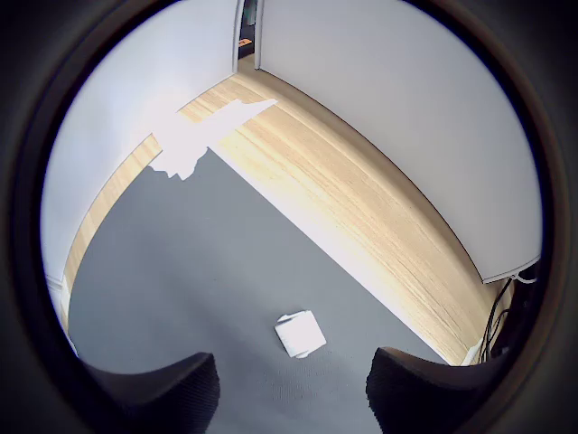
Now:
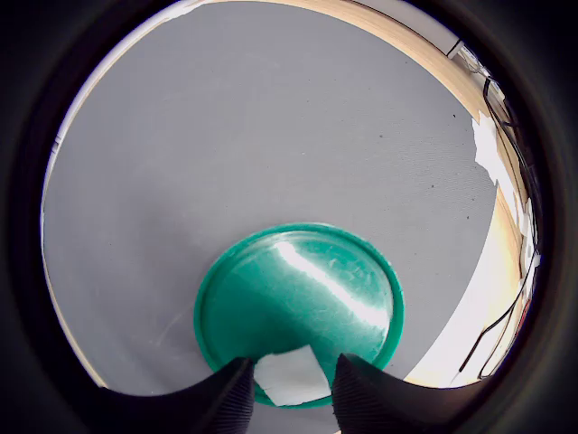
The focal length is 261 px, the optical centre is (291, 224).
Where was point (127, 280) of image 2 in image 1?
out of view
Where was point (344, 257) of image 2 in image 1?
out of view
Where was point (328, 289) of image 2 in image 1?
out of view
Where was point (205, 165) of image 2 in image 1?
out of view
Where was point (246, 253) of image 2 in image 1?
out of view
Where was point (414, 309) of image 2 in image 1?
out of view
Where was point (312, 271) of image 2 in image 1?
out of view
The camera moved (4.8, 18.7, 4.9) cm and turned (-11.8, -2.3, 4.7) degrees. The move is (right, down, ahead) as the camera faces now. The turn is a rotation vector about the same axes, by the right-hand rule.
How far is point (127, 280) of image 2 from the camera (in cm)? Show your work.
In image 1: out of view, so can't triangulate
Depth by eye ≈ 9.3 cm
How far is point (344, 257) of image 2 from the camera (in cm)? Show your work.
In image 1: out of view, so can't triangulate
Depth by eye ≈ 9.5 cm
